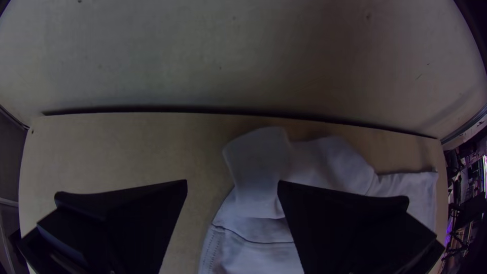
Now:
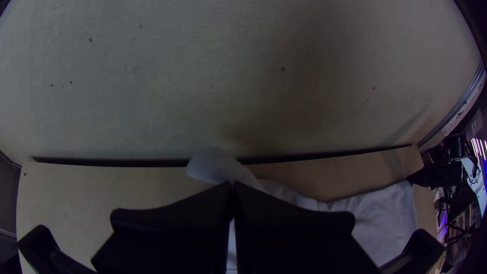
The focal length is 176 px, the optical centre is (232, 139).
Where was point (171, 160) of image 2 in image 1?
[216, 106]
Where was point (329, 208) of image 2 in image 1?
[379, 181]
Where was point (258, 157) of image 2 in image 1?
[313, 114]
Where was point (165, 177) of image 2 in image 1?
[209, 124]
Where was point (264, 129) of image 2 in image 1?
[332, 79]
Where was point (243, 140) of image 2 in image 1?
[307, 89]
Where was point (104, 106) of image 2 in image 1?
[146, 21]
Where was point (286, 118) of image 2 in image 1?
[355, 71]
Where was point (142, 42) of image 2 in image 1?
out of view
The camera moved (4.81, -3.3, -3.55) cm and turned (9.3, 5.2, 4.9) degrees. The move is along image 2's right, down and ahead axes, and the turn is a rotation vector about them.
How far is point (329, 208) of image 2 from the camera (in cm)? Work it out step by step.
Same point in image 1: (379, 181)
Lens distortion: too large to triangulate
Depth ≈ 22.8 cm
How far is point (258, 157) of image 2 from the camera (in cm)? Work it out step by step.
Same point in image 1: (313, 114)
Lens distortion: too large to triangulate
Depth ≈ 26.4 cm
